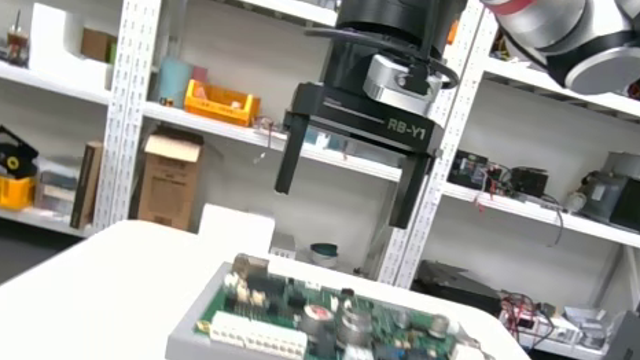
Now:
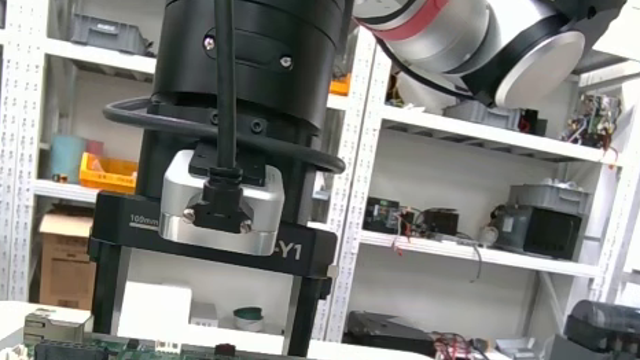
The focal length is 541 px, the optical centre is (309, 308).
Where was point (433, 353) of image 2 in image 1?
[497, 311]
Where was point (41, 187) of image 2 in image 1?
[150, 109]
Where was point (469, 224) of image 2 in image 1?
[557, 187]
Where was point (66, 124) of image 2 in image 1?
[174, 48]
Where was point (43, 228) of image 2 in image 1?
[148, 148]
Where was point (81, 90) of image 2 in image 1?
[191, 15]
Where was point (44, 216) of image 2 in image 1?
[149, 137]
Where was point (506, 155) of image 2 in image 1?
[610, 119]
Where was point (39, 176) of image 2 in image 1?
[148, 98]
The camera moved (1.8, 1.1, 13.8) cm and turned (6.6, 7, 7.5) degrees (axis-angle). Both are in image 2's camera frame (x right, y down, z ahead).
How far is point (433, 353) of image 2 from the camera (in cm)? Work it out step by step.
Match in image 1: (497, 311)
Lens distortion: small
With the camera's turn undone = (497, 311) rotated by (-6.6, -7, -7.5) degrees = (429, 353)
Disparity in x = 429 - 433 = -4 px, too small to triangulate
Depth: about 279.0 cm
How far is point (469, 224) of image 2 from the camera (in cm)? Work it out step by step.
Match in image 1: (557, 187)
Lens distortion: small
With the camera's turn undone = (557, 187) rotated by (-6.6, -7, -7.5) degrees = (464, 230)
Disparity in y = 230 - 224 = 6 px, too small to triangulate
Depth: about 304.0 cm
